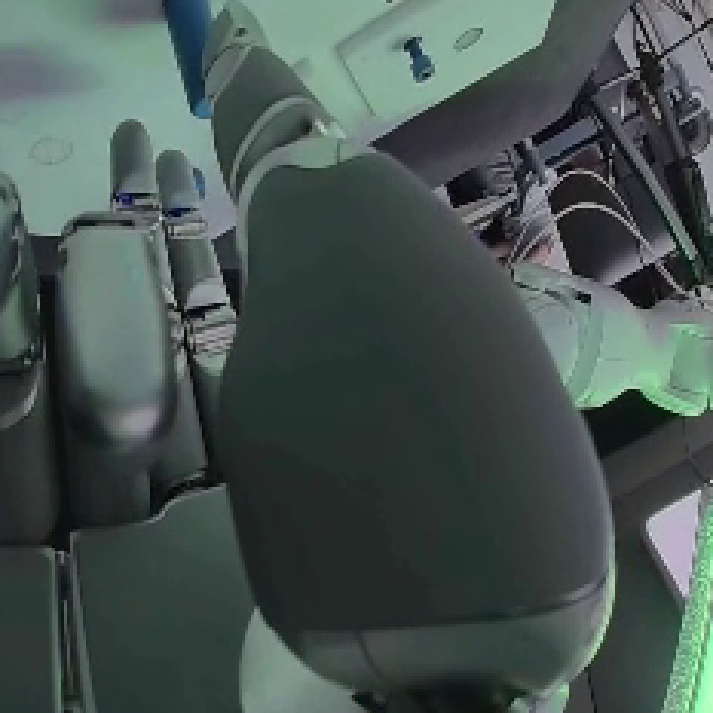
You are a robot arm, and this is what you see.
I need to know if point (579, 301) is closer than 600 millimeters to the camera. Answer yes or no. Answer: Yes.
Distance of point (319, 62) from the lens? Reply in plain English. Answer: From the lens, point (319, 62) is about 20.4 centimeters away.
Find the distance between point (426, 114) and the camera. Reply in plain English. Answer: In camera coordinates, point (426, 114) has a depth of 35.6 centimeters.
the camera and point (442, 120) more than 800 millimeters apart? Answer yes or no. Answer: No.
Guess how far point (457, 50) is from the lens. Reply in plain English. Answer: The distance between the lens and point (457, 50) is 24.8 centimeters.
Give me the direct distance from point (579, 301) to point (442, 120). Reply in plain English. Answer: Between point (579, 301) and point (442, 120), the distance is 19.9 centimeters.
